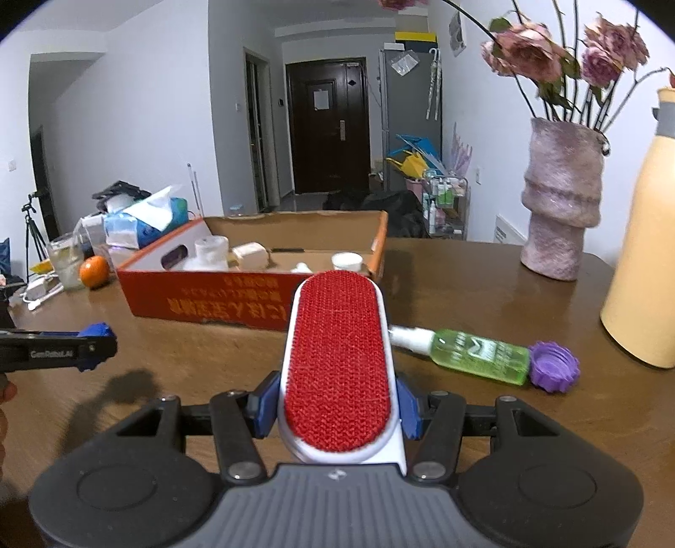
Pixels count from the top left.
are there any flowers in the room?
yes, there are pink flowers in a vase.
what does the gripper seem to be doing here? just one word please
grasping
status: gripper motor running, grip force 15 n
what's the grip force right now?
15 n
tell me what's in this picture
a gripper holds a white brush with a red face over a brown table that has an open box, a green bottle and a vase of flowers on it, with a dark door in the background.
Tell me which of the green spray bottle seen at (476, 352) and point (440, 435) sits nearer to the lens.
Point (440, 435).
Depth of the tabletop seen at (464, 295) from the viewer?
About 0.371 meters.
